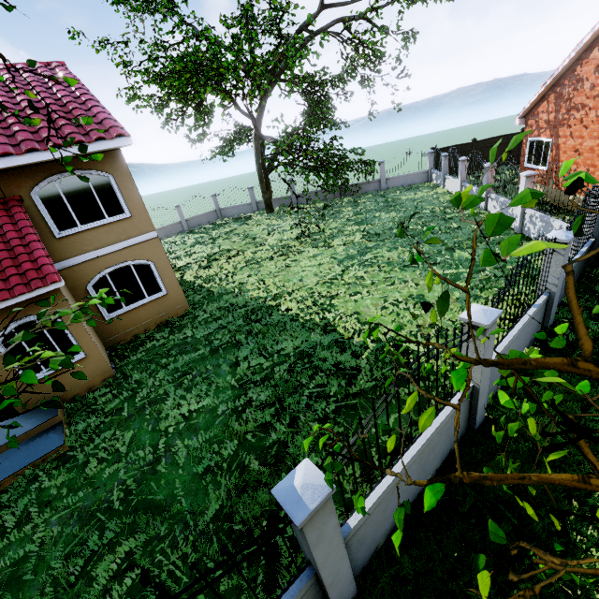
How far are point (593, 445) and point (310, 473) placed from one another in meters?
5.22

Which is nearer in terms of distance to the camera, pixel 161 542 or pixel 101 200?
pixel 161 542

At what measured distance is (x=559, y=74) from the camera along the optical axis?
41.8 feet

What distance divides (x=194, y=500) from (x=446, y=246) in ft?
40.7

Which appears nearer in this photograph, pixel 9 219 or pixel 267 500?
pixel 267 500

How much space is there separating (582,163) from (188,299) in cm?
1759

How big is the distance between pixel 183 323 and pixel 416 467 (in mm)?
9303

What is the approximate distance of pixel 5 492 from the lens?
638cm

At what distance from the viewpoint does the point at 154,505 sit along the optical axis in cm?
565

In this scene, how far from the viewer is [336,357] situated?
27.1 ft

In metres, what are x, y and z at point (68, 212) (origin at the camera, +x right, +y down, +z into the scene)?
(-7.06, -2.65, 9.16)

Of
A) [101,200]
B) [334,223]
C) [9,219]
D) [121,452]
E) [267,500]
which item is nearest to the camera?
[267,500]

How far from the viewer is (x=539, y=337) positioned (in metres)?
2.02

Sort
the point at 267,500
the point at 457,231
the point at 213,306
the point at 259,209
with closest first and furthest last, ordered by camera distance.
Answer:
the point at 267,500
the point at 213,306
the point at 457,231
the point at 259,209

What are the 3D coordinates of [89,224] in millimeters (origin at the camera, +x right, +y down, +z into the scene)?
(-6687, -2398, 9531)

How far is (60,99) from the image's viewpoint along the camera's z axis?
976 centimetres

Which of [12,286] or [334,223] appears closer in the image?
[12,286]

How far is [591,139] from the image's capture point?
11797 mm

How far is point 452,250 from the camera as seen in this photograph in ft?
40.5

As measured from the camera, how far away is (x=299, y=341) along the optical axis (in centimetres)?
875

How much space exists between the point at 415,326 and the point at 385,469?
7215 mm

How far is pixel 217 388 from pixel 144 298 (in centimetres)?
540

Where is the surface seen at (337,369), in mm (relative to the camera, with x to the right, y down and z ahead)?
(941, 1731, 7434)
